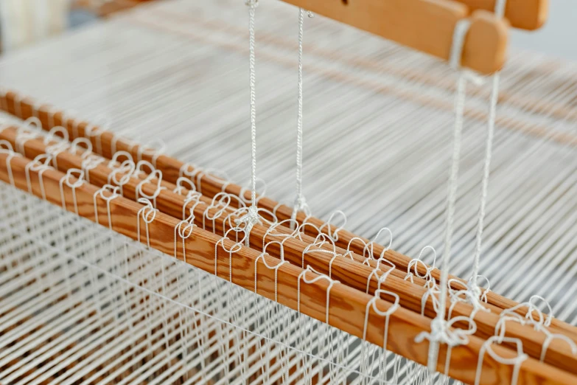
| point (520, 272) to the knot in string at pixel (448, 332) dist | 11 inches |
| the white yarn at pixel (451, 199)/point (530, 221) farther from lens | point (530, 221) |
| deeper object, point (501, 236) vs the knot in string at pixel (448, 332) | point (501, 236) |
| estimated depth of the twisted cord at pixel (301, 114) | 31 inches |
